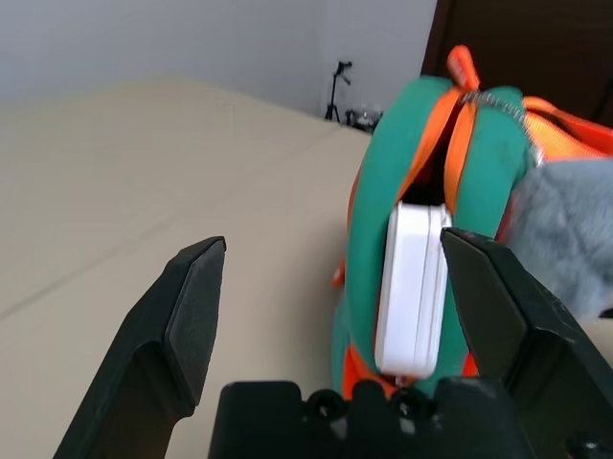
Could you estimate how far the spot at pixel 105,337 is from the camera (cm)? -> Roughly 33.2 cm from the viewpoint.
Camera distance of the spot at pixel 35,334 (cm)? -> Approximately 32.7 cm.
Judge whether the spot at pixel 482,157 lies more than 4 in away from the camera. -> yes
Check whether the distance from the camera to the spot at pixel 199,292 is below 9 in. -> yes
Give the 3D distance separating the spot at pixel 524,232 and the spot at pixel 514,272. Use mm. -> I'd say 93 mm.
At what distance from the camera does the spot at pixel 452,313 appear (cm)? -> It's 19.7 cm away.
